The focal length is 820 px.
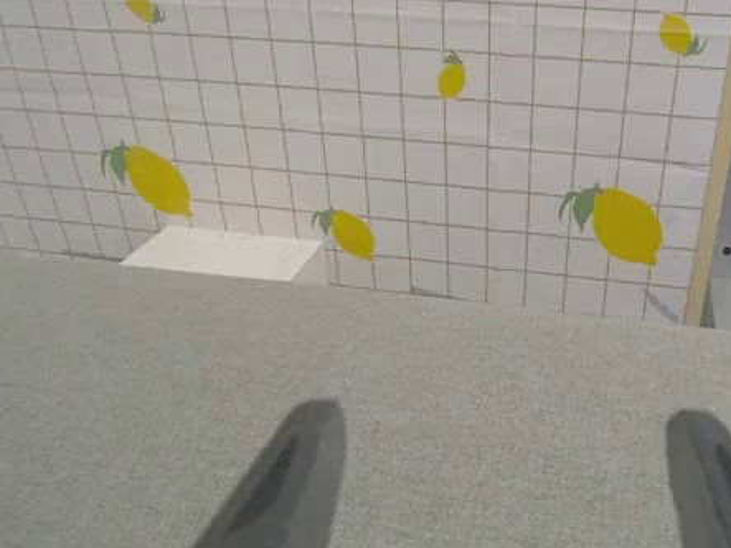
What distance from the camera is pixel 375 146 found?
972 mm

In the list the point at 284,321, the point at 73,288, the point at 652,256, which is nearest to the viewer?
the point at 284,321

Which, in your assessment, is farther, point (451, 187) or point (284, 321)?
point (451, 187)

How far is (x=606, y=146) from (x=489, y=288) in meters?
0.22

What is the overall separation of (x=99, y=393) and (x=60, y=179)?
2.680 feet

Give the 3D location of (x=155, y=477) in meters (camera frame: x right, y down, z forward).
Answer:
(-0.083, 0.082, 0.334)

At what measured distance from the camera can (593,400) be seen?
0.37m

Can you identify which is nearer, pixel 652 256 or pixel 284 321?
pixel 284 321

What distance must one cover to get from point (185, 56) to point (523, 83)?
0.39 m

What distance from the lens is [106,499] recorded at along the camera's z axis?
0.33 m

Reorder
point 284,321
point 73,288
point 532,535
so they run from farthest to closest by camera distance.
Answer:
point 73,288 → point 284,321 → point 532,535

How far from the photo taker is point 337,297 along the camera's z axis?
0.47 m

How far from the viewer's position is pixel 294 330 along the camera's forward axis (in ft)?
1.44

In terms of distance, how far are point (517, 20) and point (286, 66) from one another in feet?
0.88

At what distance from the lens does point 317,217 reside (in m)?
1.04

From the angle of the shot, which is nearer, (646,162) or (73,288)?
(73,288)

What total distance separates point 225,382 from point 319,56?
0.62 meters

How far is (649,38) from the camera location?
81.8 centimetres

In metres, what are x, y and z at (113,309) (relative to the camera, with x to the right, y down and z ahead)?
(-0.137, 0.021, 0.472)

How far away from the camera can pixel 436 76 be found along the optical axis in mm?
910

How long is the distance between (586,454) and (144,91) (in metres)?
0.84

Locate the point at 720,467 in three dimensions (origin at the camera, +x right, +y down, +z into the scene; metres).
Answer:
(0.041, 0.022, 0.088)

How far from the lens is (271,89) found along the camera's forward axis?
3.217 ft
